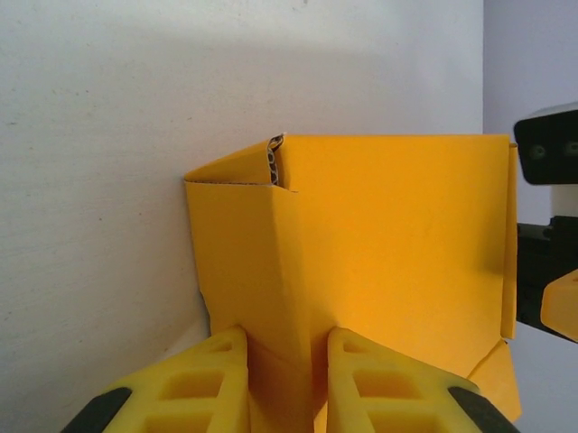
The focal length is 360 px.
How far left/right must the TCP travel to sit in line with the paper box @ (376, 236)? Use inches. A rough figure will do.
right by 1 in

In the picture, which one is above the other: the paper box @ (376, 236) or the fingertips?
the paper box @ (376, 236)

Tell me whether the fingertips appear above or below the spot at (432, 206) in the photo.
below

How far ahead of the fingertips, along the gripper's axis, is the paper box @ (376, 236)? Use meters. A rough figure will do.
about 0.02 m

